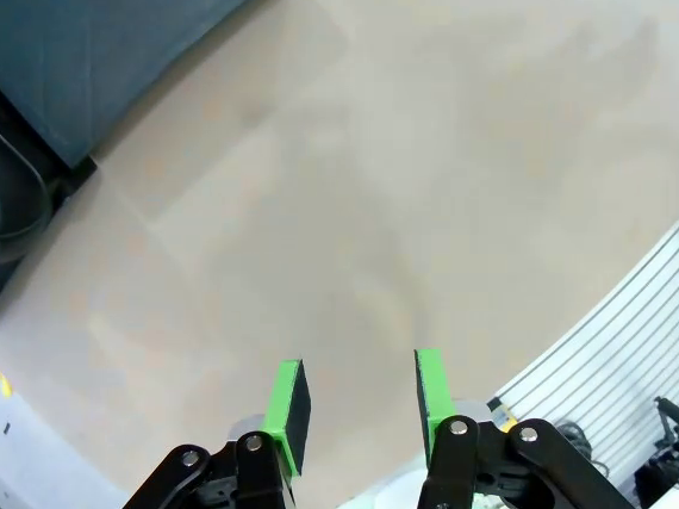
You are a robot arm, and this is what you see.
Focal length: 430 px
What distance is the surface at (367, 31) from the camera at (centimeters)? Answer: The surface at (367, 31) lies at roughly 31.2 cm from the camera.
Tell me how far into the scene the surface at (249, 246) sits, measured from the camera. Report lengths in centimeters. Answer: The depth of the surface at (249, 246) is 34.7 cm.
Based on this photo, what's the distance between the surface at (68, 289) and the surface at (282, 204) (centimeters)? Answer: The estimated distance from the surface at (282, 204) to the surface at (68, 289) is 21.7 cm.
